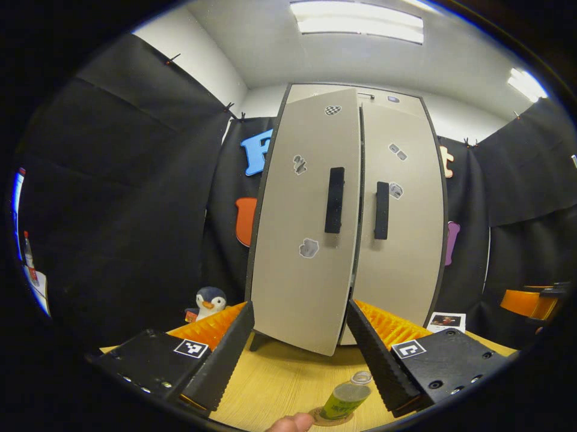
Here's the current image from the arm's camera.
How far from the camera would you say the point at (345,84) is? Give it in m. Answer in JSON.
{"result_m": 0.534}

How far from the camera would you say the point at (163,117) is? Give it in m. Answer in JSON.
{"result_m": 0.625}

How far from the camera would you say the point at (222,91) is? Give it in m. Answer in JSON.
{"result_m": 1.265}

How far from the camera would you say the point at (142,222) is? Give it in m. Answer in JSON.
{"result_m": 0.645}

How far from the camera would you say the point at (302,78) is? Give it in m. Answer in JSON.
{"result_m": 1.457}

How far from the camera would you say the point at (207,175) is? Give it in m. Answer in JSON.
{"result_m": 1.052}

